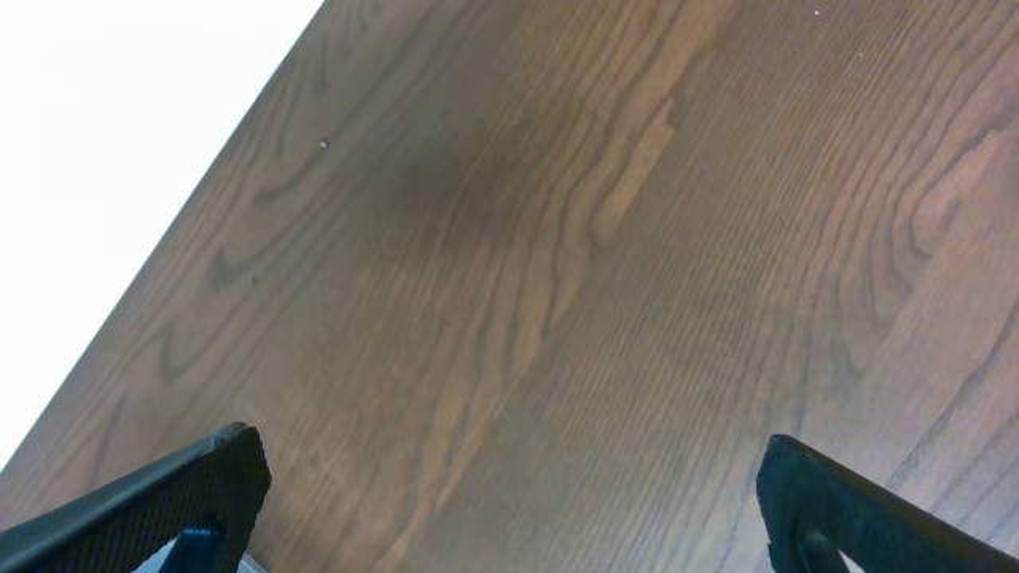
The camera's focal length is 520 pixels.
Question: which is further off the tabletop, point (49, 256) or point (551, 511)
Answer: point (49, 256)

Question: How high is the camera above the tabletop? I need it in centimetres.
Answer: about 36.3 centimeters

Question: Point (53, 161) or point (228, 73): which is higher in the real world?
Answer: point (53, 161)

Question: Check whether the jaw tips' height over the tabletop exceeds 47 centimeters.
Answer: no

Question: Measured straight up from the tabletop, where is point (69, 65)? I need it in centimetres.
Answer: about 14.0 centimeters

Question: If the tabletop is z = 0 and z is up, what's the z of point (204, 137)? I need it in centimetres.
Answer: about 2.4 centimeters

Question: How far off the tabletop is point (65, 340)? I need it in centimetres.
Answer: about 2.5 centimeters

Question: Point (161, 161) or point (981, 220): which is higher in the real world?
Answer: point (161, 161)

